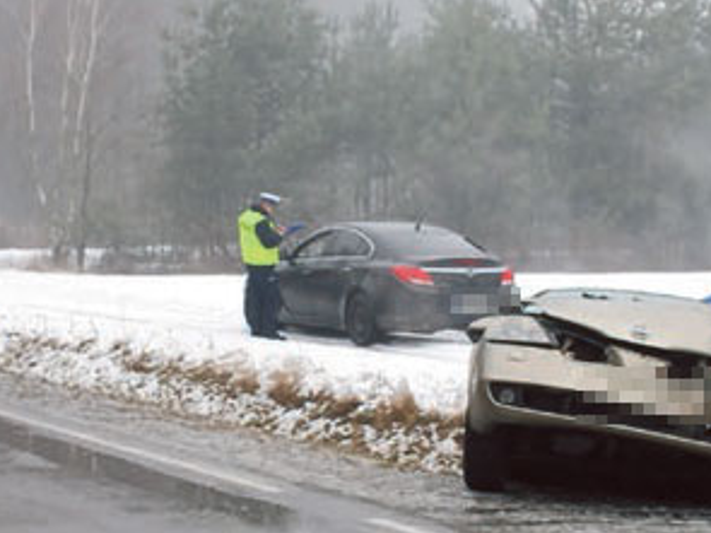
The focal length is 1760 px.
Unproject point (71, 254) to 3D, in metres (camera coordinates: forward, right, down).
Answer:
(45.42, -7.32, -0.31)

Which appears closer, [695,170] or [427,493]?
[427,493]

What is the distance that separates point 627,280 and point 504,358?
1078 inches

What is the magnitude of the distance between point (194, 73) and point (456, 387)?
117 ft

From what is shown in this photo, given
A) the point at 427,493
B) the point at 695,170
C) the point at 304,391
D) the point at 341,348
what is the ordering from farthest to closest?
1. the point at 695,170
2. the point at 341,348
3. the point at 304,391
4. the point at 427,493

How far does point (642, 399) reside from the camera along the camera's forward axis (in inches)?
354

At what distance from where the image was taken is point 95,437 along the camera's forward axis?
38.8ft

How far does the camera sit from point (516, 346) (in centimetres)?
935

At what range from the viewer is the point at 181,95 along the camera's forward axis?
156ft

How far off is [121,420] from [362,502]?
13.3 feet

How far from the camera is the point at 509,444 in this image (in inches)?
381

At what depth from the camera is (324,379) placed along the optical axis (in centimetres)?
1354

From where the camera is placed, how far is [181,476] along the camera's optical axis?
33.0 feet

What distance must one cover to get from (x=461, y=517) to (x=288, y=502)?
923 millimetres

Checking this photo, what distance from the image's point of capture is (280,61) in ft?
157

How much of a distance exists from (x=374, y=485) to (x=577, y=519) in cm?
146

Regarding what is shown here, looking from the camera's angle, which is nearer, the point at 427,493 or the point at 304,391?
the point at 427,493

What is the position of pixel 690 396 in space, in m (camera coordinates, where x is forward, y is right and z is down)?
(8.97, 1.71, 0.66)

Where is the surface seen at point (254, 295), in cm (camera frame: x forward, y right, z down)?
(2002, -115, 33)

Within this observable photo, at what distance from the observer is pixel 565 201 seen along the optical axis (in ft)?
160

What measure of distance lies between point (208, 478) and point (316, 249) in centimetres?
1078

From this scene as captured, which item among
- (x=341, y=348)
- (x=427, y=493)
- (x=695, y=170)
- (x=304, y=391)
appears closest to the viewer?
(x=427, y=493)
